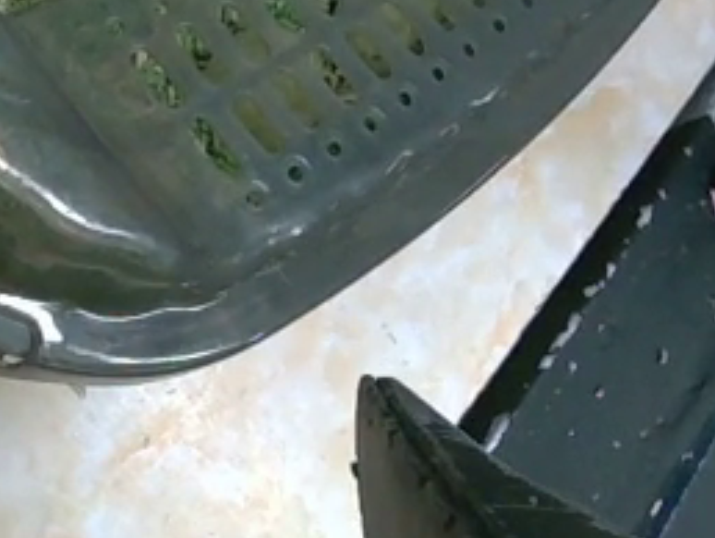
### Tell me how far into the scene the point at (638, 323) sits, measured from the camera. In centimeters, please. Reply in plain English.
The z-distance from the camera to the point at (638, 323) is 34.6 cm.

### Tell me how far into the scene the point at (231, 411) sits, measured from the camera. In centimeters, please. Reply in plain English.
The z-distance from the camera to the point at (231, 411) is 26.6 cm.

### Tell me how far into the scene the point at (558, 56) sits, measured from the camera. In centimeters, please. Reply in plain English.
The z-distance from the camera to the point at (558, 56) is 23.7 cm.

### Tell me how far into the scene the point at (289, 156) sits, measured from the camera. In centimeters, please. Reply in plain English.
The z-distance from the camera to the point at (289, 156) is 19.6 cm.

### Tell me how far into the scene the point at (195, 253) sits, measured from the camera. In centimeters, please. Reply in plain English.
The z-distance from the camera to the point at (195, 253) is 18.0 cm.

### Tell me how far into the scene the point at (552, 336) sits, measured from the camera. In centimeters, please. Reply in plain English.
The z-distance from the camera to the point at (552, 336) is 32.9 cm.

